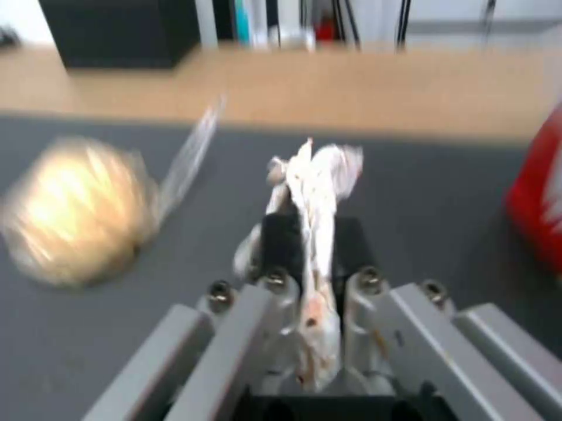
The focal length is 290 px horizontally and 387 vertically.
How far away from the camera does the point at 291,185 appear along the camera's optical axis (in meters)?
0.138

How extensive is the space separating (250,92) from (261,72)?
0.201ft

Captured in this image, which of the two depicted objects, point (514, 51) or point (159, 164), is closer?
point (159, 164)

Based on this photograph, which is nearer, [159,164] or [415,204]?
[415,204]

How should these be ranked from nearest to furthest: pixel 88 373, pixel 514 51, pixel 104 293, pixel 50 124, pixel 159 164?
pixel 88 373, pixel 104 293, pixel 159 164, pixel 50 124, pixel 514 51

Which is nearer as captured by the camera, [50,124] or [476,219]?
[476,219]

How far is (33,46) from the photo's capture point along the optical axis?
0.613 m

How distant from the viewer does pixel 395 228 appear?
219 millimetres

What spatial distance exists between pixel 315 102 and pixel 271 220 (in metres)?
0.272

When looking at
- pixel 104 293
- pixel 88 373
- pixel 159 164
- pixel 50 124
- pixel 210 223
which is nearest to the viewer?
pixel 88 373

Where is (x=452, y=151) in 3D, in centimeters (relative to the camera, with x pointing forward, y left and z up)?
(28.0, -16.8, 4.0)

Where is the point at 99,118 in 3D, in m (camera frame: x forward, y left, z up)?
(0.367, 0.236, 0.085)

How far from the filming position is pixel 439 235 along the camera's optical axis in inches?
8.34

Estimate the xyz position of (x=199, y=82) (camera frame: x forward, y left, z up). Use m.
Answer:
(0.432, 0.125, 0.141)

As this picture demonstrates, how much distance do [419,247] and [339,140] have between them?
0.129 metres

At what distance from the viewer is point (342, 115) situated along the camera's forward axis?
0.339 m

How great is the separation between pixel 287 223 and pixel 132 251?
0.480 ft

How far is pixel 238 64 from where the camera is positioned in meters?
0.473

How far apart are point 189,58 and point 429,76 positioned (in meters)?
0.393

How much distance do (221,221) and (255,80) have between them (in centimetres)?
24.2

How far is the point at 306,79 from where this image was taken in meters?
0.418

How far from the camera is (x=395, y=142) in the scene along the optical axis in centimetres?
29.5

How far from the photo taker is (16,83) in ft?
1.527
